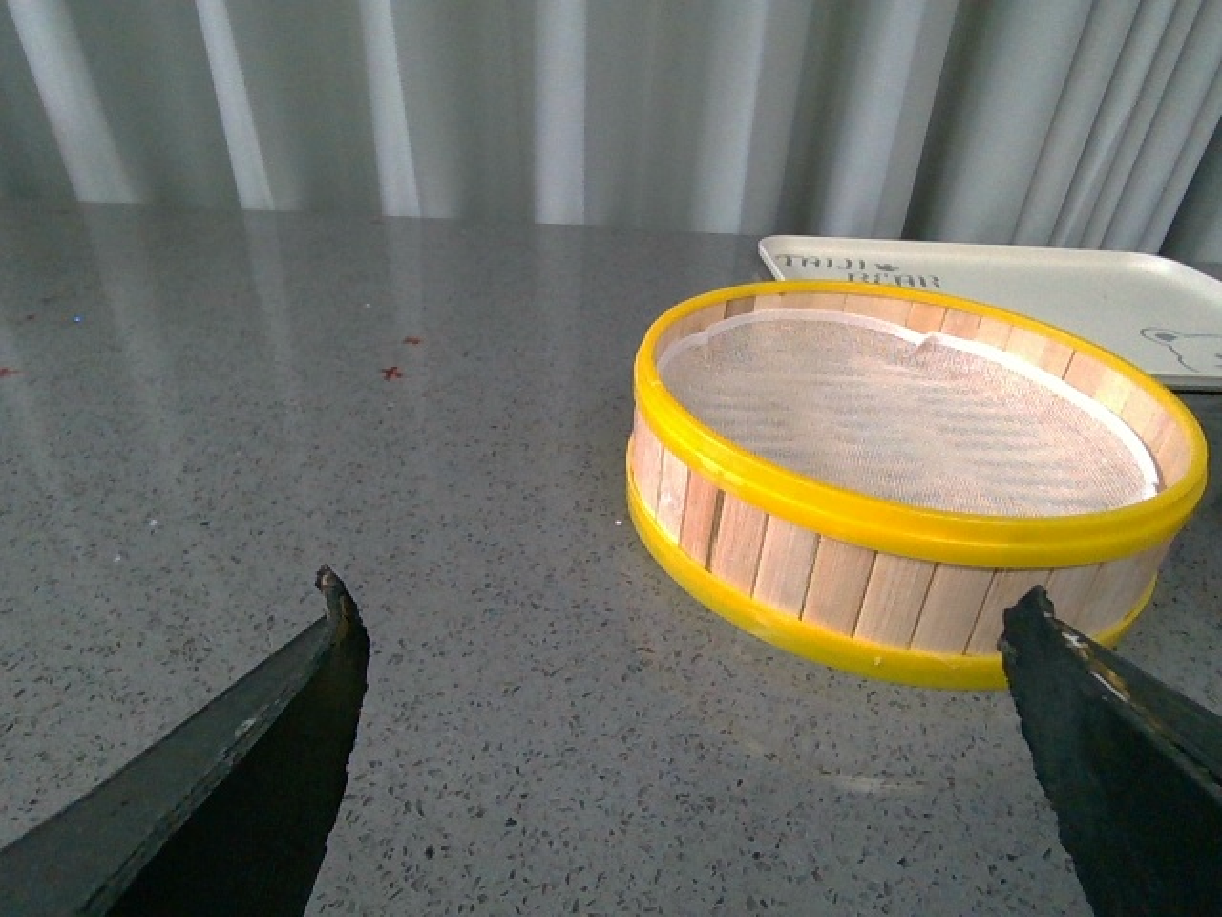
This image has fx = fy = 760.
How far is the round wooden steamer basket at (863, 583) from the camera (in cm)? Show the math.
Real span ≈ 18.7 cm
Edge pixels: (635, 417), (1165, 550)
Apparent span = √((1165 - 635)² + (550 - 417)²) = 546 px
Distance from the camera = focal length · real span / apparent span = 760 · 18.7 / 546 = 26.0 cm
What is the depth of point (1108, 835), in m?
0.08
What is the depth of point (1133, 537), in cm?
23.8
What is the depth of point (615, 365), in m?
0.47
